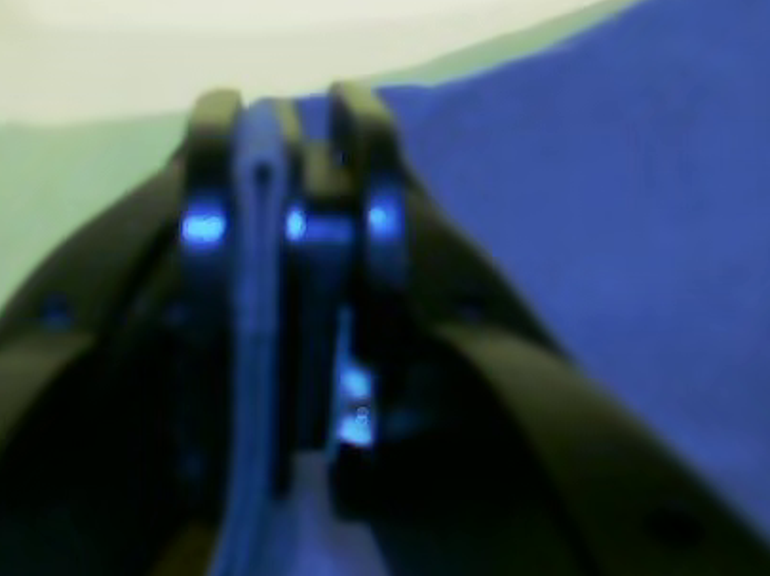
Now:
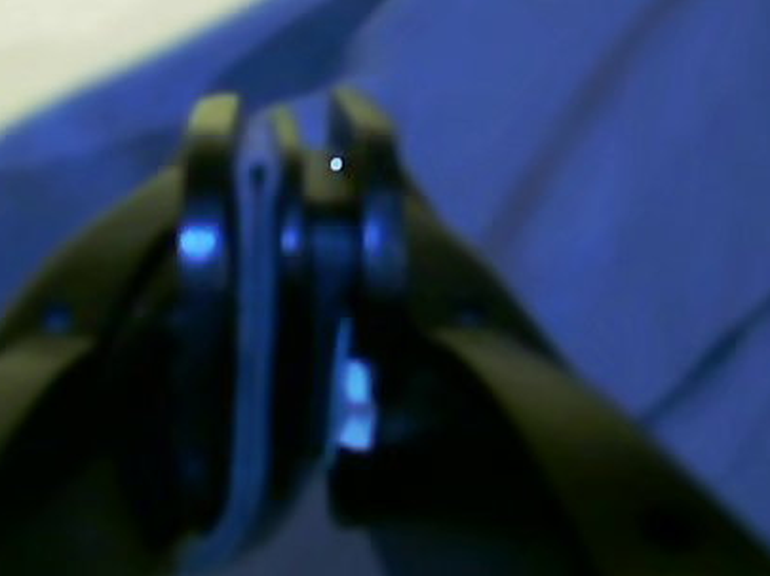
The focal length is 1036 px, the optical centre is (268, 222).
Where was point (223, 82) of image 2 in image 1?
hidden
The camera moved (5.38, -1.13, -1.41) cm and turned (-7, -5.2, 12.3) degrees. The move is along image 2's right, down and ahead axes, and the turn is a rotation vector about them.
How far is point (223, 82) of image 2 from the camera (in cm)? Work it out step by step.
Same point in image 1: hidden, so can't triangulate
Depth: about 21.5 cm
